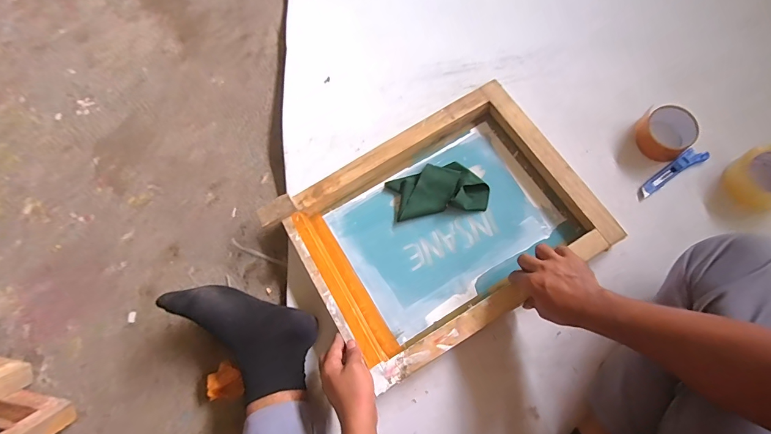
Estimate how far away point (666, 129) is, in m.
0.63
